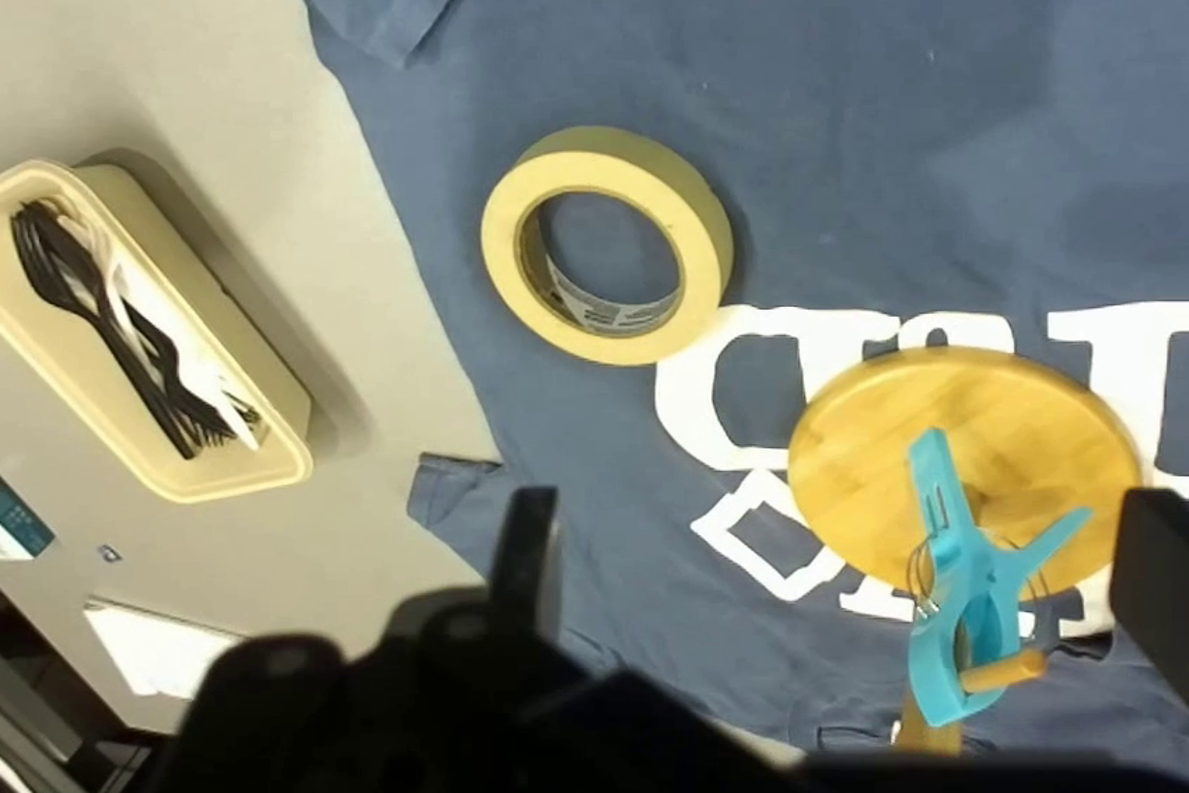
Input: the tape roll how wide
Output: 0.111 m
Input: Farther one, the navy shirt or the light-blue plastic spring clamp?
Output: the light-blue plastic spring clamp
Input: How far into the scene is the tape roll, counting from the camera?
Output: 0.429 m
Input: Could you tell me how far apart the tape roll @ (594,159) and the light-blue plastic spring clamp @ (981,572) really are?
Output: 0.239 m
